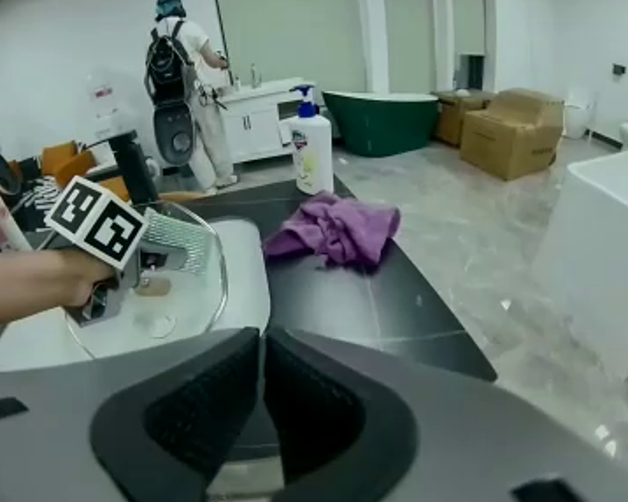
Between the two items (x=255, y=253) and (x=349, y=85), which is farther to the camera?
(x=349, y=85)

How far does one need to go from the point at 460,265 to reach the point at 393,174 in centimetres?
112.0

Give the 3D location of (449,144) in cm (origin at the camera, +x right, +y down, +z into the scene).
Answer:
(153.5, -110.3, 267.5)

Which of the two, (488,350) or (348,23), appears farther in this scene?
(348,23)

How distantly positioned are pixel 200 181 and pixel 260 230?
2001 mm

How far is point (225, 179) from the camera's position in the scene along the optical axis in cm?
224.8

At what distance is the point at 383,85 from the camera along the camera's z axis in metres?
2.65

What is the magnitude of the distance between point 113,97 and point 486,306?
130.97 inches

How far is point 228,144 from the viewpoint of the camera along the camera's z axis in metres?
2.21

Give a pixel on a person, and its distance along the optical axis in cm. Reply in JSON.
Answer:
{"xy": [207, 129], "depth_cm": 188.4}

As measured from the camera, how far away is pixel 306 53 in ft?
7.74

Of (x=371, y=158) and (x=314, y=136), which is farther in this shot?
(x=371, y=158)

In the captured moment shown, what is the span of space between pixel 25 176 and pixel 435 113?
4.91 m

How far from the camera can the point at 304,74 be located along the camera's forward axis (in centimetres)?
249.1

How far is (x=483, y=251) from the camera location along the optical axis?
4.794ft

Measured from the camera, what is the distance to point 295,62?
94.01 inches

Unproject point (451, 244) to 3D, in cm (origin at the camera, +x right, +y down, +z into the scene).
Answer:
(81.3, -1.6, 153.1)

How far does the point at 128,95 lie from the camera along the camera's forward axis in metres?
2.02

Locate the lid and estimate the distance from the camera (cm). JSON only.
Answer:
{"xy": [185, 267], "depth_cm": 37.4}
